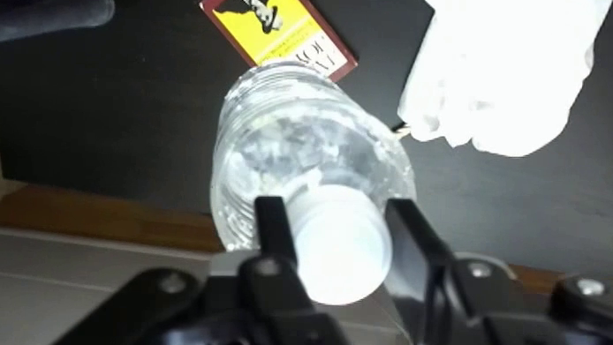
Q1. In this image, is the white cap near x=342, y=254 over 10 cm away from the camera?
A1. Yes

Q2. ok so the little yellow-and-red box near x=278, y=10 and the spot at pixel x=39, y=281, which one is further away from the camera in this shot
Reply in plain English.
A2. It's the spot at pixel x=39, y=281.

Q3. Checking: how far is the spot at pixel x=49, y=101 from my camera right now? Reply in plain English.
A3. It's roughly 89.9 cm from the lens.

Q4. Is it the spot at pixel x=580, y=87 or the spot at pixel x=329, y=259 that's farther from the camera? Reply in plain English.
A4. The spot at pixel x=580, y=87 is the farther one.

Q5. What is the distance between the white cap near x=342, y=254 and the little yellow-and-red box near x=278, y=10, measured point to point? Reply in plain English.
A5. That's roughly 65.9 cm.

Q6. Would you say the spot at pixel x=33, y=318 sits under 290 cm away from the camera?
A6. Yes

